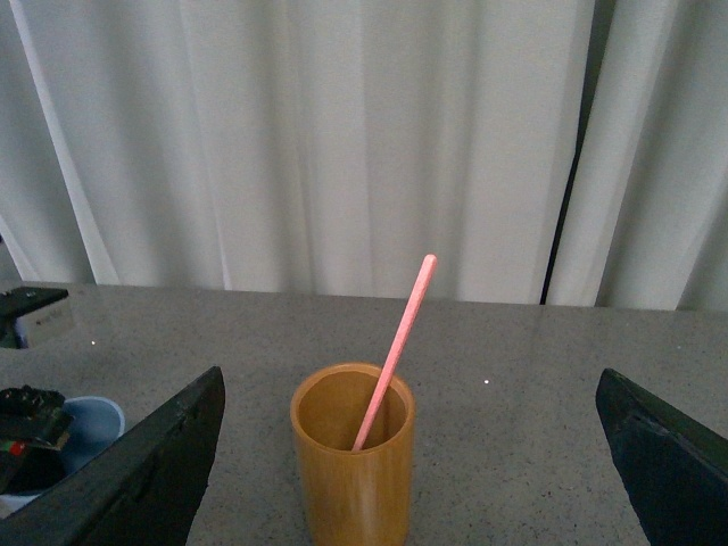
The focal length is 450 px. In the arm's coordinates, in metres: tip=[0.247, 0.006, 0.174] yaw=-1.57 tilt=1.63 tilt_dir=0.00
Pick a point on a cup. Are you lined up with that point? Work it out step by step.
Cup: pixel (355, 491)
Where the gripper would land, going straight down: below the picture
Gap right in the picture: about -0.017 m
Gap up in the picture: about 0.108 m
Picture right, in the arm's axes = (cos(yaw), sin(yaw)) = (cos(-1.57), sin(-1.57)) = (0.001, -1.000)
Picture up, in the arm's axes = (-sin(yaw), cos(yaw)) = (1.000, 0.001)
Move = gap right * picture right + gap up * picture up = -0.017 * (0.001, -1.000) + 0.108 * (1.000, 0.001) = (0.108, 0.017) m
Goal = tip + move = (0.247, 0.006) + (0.108, 0.017) = (0.355, 0.023) m
Length of the move = sqrt(0.108^2 + 0.017^2) = 0.109 m
Lined up (within 0.02 m)? 0.109 >= 0.02, so no
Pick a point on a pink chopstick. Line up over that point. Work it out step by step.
Pink chopstick: pixel (428, 264)
Where the gripper would land, going straight down: below the picture
Gap right in the picture: about 0.029 m
Gap up in the picture: about 0.169 m
Picture right, in the arm's axes = (cos(yaw), sin(yaw)) = (cos(-1.57), sin(-1.57)) = (0.001, -1.000)
Picture up, in the arm's axes = (-sin(yaw), cos(yaw)) = (1.000, 0.001)
Move = gap right * picture right + gap up * picture up = 0.029 * (0.001, -1.000) + 0.169 * (1.000, 0.001) = (0.169, -0.029) m
Goal = tip + move = (0.247, 0.006) + (0.169, -0.029) = (0.416, -0.023) m
Length of the move = sqrt(0.169^2 + (-0.029)^2) = 0.171 m
Lined up before the move (within 0.02 m)? 0.171 >= 0.02, so no
